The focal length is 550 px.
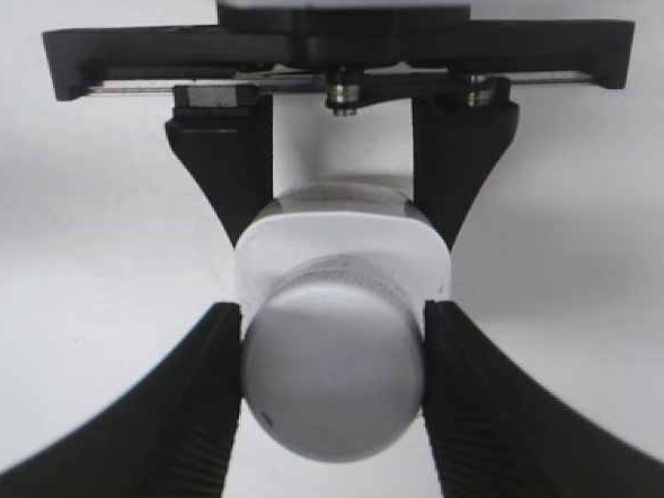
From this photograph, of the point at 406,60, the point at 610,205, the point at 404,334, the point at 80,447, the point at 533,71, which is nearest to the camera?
the point at 80,447

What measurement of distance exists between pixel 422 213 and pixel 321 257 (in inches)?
1.38

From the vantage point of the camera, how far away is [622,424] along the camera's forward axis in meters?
0.243

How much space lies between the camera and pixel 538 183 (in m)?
0.231

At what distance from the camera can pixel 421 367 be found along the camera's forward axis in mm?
115

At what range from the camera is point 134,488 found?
6.2 centimetres

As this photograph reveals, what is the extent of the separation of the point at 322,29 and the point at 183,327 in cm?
16.7

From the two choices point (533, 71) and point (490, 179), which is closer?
point (533, 71)

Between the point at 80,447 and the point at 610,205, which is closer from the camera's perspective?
the point at 80,447

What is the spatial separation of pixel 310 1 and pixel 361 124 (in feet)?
0.516

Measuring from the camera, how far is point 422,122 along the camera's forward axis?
0.159 meters

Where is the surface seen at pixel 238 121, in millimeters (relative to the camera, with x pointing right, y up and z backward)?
(-25, 35, -150)

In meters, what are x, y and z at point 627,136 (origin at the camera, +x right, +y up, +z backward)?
(0.121, 0.046, -0.226)

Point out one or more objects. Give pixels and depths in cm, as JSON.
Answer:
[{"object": "cap", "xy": [334, 374], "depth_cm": 11.5}]

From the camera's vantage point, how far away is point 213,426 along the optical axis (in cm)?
9.5

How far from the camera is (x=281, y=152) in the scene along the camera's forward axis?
0.766 feet

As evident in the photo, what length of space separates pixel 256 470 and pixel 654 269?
0.638ft

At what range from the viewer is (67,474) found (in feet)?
0.212
